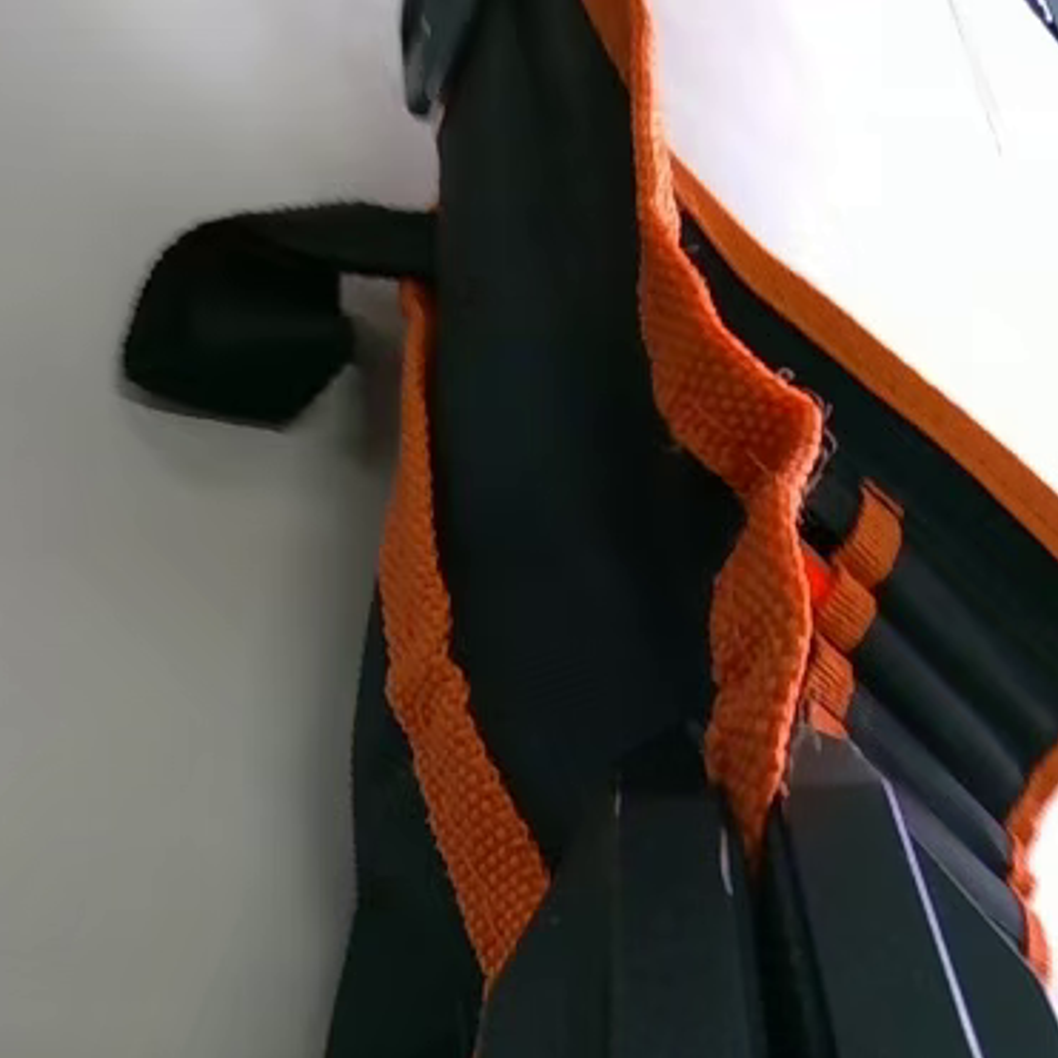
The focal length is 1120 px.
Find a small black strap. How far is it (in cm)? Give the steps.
Location: (238, 337)
Opposite edges: (279, 212), (279, 423)
Size in the image = 423 - 212 = 211 px
Real size ≈ 2.5 cm
Distance from the camera = focal length × real size / size in the image = 1120 × 2.5 / 211 = 13.3 cm
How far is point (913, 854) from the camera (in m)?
0.071
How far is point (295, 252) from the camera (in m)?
0.130
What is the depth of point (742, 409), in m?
0.103
